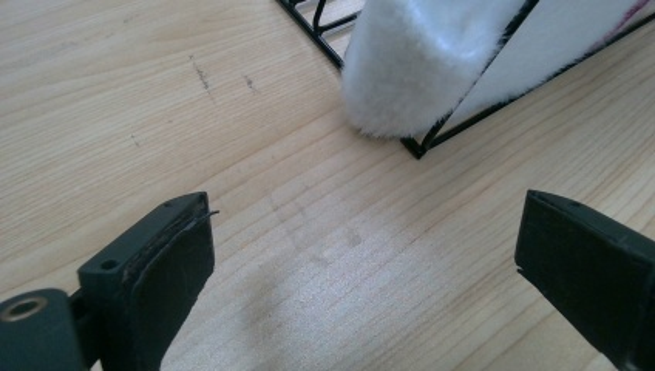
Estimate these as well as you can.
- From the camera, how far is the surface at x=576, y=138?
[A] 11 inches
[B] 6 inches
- B
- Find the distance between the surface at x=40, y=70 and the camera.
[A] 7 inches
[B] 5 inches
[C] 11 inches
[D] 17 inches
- A
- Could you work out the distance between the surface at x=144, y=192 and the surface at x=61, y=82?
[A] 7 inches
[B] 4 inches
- B
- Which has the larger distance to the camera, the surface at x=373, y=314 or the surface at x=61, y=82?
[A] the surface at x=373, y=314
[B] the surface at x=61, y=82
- B
